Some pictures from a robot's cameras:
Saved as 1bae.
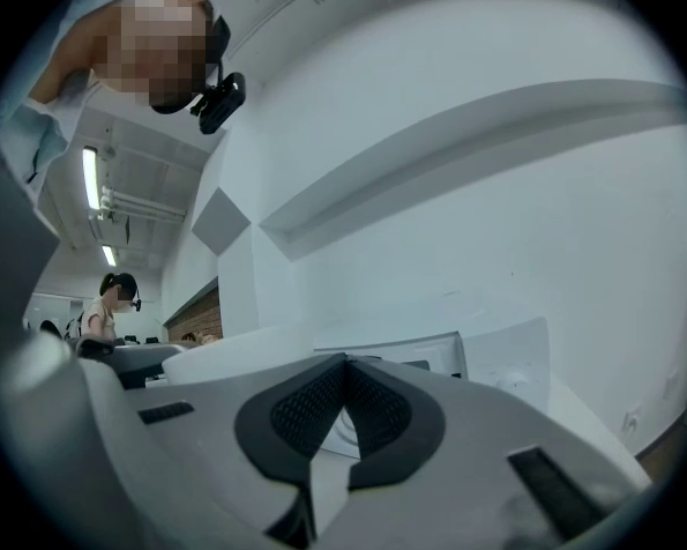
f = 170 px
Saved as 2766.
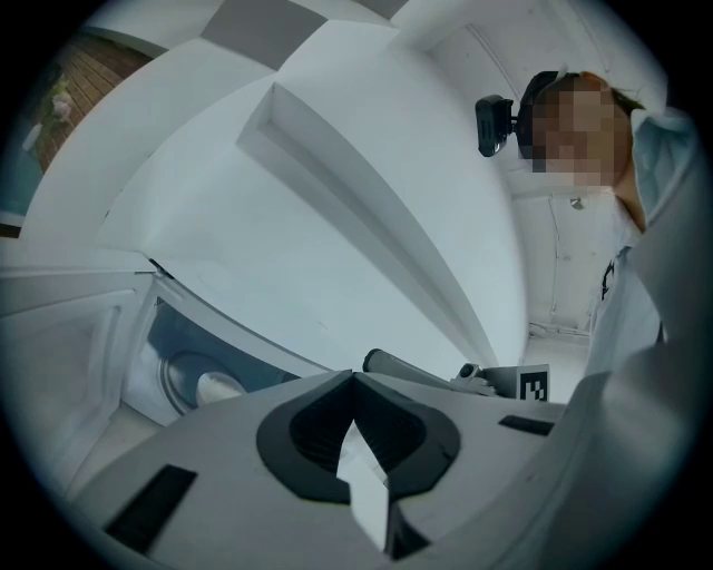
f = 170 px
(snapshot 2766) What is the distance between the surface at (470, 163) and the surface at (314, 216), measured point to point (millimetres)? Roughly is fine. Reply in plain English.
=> Looks like 980 millimeters.
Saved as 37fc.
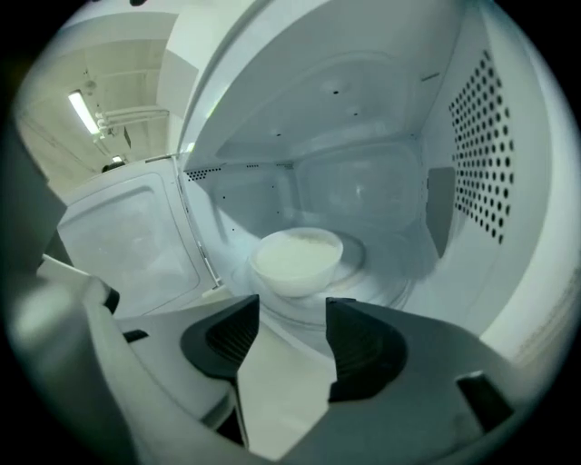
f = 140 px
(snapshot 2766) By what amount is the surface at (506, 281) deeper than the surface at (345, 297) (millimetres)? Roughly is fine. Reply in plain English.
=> That's about 539 millimeters.
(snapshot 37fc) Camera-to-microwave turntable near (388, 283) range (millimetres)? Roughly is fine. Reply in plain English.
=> It's about 135 millimeters away.
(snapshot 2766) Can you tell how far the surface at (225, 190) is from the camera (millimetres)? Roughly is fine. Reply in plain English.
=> I'd say 369 millimeters.
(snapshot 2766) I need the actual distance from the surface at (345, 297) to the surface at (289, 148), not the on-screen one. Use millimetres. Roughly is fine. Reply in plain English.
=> I'd say 543 millimeters.
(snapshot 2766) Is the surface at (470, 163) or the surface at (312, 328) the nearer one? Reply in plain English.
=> Looks like the surface at (312, 328).
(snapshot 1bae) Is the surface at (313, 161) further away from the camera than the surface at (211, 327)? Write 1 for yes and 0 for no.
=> 0
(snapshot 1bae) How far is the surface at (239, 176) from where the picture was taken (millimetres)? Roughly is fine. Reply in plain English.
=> That's 641 millimeters.
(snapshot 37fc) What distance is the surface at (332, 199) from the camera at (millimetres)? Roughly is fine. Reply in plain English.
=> Approximately 313 millimeters.
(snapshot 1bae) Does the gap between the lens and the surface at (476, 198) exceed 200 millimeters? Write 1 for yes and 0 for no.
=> 1
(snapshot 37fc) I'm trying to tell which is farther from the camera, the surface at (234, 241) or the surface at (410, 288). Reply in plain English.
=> My answer is the surface at (234, 241).
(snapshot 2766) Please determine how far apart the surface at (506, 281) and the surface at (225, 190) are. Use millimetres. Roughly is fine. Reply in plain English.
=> 1811 millimeters or so.
